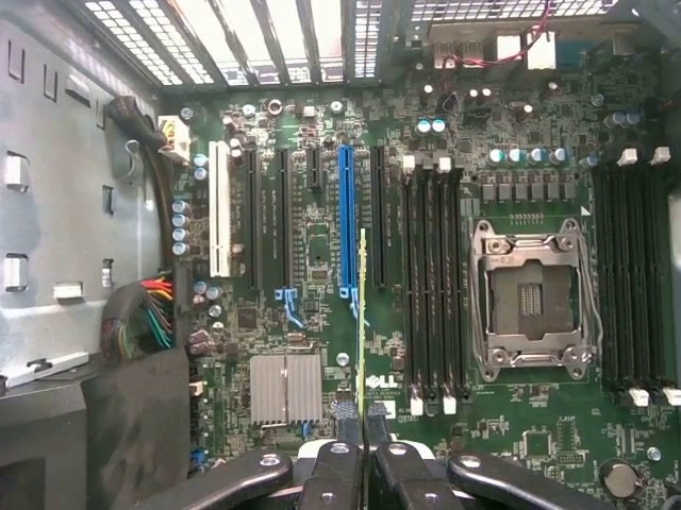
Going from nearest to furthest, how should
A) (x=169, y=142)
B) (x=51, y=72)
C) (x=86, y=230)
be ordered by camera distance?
(x=51, y=72) → (x=86, y=230) → (x=169, y=142)

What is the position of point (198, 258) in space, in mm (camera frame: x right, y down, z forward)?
(-92, -1, 272)

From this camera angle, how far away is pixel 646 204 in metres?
0.27

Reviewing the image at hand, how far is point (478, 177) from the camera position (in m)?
0.27

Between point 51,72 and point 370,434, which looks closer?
point 370,434

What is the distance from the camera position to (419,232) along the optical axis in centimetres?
27.0

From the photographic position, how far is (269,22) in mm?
205

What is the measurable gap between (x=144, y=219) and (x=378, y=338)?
0.16 meters

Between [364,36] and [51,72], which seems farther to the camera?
[364,36]

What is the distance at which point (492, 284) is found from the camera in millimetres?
267

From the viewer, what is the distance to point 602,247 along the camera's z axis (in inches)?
10.51

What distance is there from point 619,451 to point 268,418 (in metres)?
0.22

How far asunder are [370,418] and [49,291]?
0.474 ft

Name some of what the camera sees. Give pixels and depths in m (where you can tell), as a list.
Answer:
- empty processor socket [530,303]: 0.266 m
- ram [362,319]

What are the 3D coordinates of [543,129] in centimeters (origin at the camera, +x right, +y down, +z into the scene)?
(13.3, -8.6, 27.3)

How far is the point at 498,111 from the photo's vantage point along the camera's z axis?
0.27 m

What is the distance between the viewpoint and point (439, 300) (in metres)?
0.27

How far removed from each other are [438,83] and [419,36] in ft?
0.11
